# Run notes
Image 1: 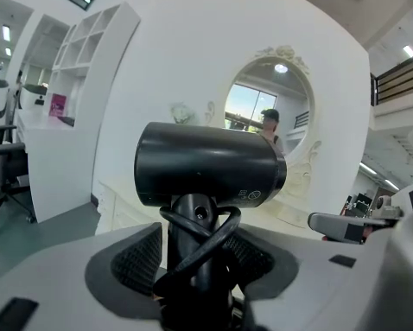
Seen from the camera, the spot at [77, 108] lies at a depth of 64.4 cm.
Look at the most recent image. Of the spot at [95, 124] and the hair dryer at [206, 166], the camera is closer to the hair dryer at [206, 166].
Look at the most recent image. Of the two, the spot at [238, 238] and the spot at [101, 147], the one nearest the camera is the spot at [238, 238].
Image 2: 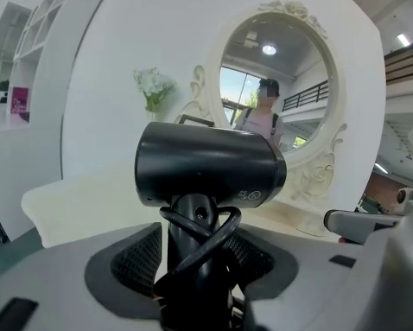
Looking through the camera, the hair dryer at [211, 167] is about 9.9 cm away.
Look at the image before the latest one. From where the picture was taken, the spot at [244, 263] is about 7.8 cm away.
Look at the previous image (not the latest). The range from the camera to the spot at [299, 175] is 60.1 cm.
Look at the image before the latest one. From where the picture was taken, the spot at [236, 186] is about 10.7 cm away.
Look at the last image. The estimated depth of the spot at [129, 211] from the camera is 24.6 cm.
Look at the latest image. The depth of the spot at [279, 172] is 11.3 cm.
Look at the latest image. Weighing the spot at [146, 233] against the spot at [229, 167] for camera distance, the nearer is the spot at [146, 233].
